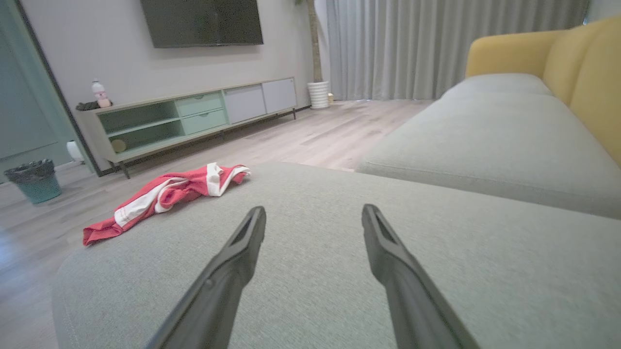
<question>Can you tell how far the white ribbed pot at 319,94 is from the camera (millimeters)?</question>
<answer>3486 mm.</answer>
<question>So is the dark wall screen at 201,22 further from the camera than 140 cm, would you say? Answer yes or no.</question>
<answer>Yes.</answer>
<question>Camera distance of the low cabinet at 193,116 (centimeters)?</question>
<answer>204.0 cm.</answer>
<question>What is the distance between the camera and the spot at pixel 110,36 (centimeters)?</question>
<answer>171.0 cm.</answer>
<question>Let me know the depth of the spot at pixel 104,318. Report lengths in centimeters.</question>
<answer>25.7 cm.</answer>
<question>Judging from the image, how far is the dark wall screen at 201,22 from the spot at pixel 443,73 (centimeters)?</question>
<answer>294.3 cm.</answer>
